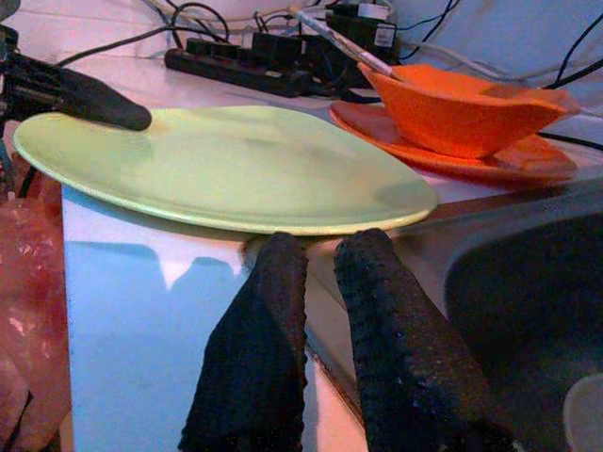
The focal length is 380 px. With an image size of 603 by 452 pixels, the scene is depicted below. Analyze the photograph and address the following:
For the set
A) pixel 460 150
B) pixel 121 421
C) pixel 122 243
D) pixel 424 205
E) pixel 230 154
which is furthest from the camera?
pixel 460 150

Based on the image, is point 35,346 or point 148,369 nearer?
point 148,369

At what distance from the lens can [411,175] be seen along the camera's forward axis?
9.99 inches

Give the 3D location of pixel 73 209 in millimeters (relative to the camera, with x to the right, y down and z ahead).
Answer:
(-108, -6, 177)

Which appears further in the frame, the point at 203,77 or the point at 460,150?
the point at 203,77

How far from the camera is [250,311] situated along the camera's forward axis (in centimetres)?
7.0

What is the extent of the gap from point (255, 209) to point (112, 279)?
0.269 feet

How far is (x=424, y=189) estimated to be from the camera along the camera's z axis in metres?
0.232

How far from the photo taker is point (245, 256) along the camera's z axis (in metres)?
0.160

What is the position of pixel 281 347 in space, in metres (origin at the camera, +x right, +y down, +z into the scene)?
(-0.003, 0.021, 0.063)

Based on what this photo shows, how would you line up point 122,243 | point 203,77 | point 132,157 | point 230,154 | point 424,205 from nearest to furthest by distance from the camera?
point 122,243
point 424,205
point 132,157
point 230,154
point 203,77

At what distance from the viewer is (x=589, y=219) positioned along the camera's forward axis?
279mm

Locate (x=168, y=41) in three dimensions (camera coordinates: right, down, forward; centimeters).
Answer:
(-23.4, -31.9, 65.6)

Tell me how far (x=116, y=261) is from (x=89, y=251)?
13 mm

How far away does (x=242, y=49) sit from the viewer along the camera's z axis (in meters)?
0.544

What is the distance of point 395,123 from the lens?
352mm

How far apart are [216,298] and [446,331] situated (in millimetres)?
92

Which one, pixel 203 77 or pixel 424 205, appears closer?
pixel 424 205

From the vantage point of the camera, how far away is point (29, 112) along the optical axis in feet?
0.725

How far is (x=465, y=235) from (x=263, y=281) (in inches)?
6.55

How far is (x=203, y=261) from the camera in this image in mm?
156

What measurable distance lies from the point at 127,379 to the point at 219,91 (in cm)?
44.7
